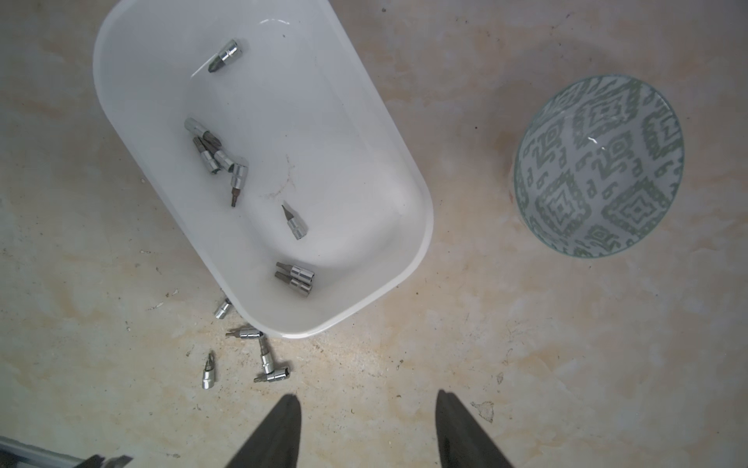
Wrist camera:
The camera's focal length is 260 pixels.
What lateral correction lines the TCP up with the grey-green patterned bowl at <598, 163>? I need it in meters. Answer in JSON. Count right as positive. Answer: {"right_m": 0.19}
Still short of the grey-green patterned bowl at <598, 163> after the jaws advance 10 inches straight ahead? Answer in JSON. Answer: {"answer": false}
